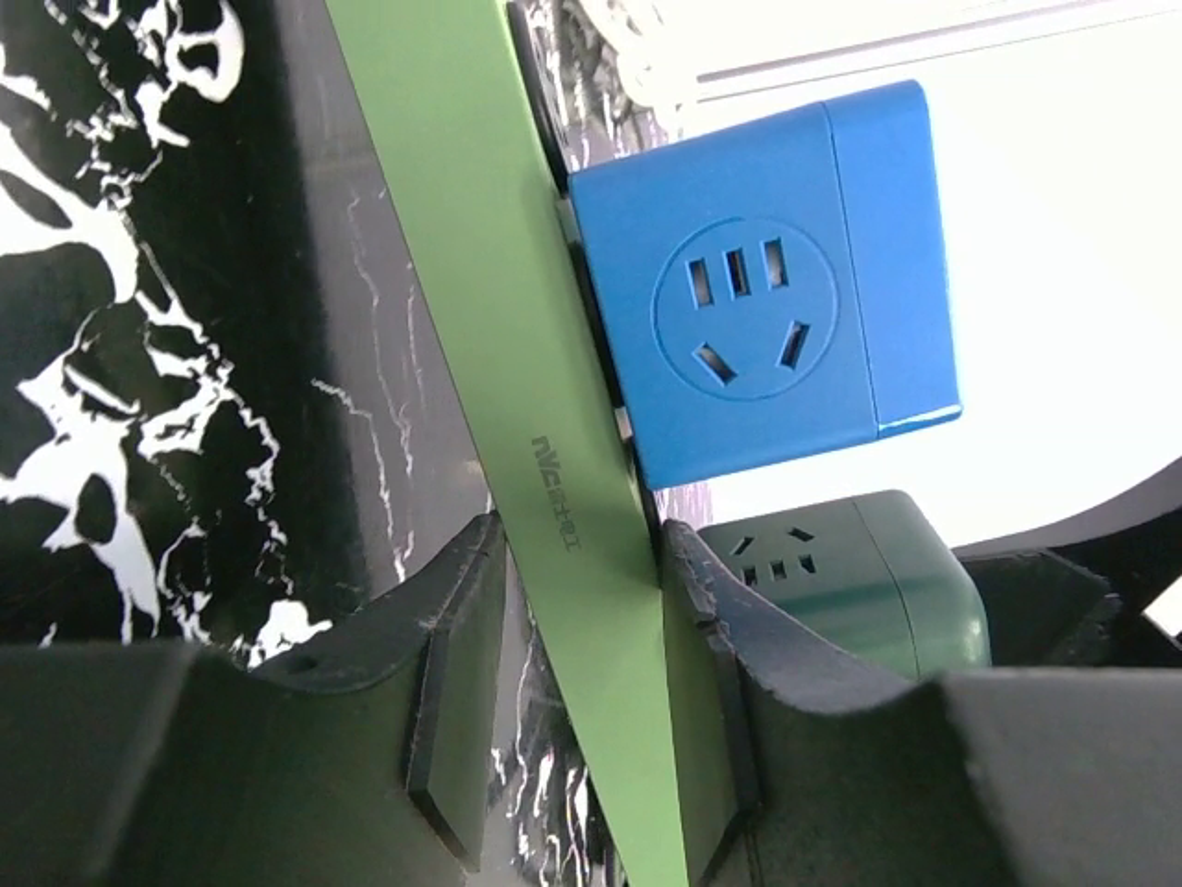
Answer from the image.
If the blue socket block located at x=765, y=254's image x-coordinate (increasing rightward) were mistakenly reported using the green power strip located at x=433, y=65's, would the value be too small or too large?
too small
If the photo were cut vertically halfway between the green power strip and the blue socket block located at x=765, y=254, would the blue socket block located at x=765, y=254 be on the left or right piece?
right
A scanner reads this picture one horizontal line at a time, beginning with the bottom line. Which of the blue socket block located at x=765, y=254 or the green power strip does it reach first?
the blue socket block
